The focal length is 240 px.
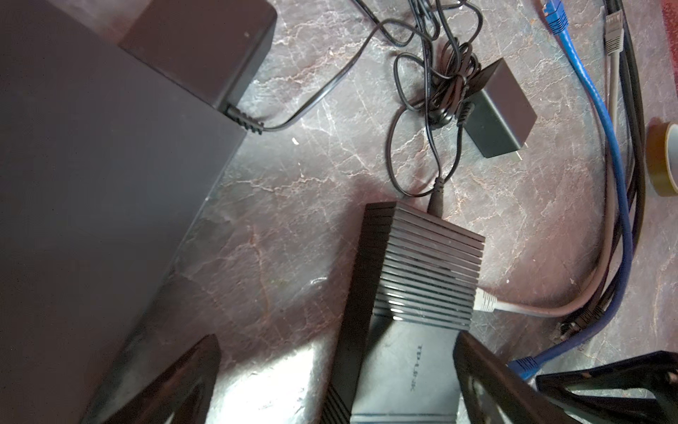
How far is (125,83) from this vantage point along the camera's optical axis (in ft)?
0.255

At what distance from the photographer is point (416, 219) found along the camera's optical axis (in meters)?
0.120

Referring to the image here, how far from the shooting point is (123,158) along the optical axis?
76mm

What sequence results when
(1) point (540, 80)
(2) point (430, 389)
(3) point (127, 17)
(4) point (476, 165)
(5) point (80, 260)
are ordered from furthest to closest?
1. (1) point (540, 80)
2. (4) point (476, 165)
3. (2) point (430, 389)
4. (3) point (127, 17)
5. (5) point (80, 260)

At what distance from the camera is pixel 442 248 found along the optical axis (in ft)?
0.417

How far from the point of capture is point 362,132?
0.464ft

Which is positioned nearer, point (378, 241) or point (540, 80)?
point (378, 241)

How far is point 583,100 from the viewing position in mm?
251

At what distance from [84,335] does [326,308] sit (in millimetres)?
91

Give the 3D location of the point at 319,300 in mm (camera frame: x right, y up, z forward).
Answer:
(-9, -44, 126)

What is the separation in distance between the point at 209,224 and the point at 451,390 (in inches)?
5.80

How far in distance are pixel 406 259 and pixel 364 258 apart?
22 mm

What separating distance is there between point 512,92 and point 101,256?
0.227 metres

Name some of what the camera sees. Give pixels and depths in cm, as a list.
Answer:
- barrel power plug [436,200]: 14.1 cm
- TP-Link network switch [422,271]: 12.2 cm
- worktop [293,220]: 12.3 cm

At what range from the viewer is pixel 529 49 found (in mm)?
216

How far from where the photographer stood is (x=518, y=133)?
159 mm

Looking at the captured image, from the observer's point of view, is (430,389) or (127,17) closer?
(127,17)

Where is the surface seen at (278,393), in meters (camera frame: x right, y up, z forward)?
(-0.028, -0.083, 0.116)
